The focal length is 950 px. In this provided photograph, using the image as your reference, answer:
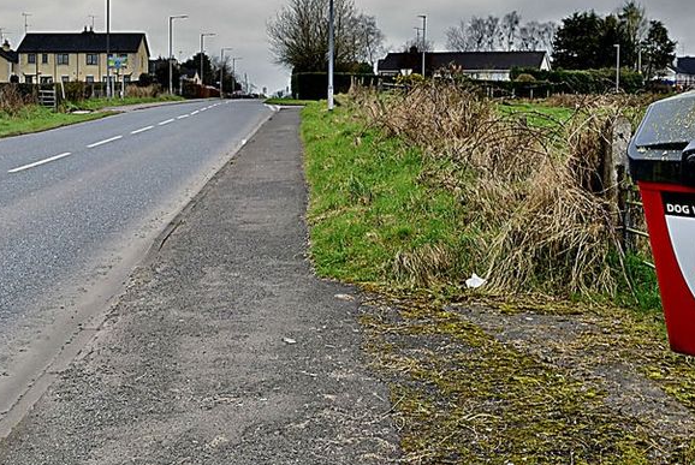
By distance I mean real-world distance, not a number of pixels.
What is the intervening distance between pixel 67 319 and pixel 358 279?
220cm

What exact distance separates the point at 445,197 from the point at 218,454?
5.98 m

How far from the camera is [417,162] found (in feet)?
42.4

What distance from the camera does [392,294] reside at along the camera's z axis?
6941mm

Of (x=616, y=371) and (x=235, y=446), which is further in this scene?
(x=616, y=371)

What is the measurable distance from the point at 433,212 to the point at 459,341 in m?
3.68

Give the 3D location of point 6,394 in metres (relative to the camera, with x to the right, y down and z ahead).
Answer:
(-1.83, 0.87, 5.15)

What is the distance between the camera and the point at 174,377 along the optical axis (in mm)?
5202

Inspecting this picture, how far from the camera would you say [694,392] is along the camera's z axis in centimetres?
468

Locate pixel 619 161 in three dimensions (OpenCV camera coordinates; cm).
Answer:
(207, -54, 714)

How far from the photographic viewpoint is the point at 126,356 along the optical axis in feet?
18.5

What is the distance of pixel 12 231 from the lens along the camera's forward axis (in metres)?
10.5

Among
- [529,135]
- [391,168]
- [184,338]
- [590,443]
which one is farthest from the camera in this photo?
[391,168]

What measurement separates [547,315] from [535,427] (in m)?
2.06

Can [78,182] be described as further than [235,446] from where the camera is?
Yes

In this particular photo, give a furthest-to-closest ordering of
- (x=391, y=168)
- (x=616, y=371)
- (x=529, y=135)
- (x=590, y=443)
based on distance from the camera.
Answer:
(x=391, y=168), (x=529, y=135), (x=616, y=371), (x=590, y=443)

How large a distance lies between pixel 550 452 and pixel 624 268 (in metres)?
3.16

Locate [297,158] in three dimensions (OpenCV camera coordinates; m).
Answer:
(-1.02, -1.53, 19.34)

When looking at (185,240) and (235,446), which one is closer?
(235,446)

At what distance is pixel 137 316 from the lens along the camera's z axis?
657cm

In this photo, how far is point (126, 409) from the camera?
15.6 ft

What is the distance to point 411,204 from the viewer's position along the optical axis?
987 centimetres

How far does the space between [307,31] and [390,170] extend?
5422 centimetres
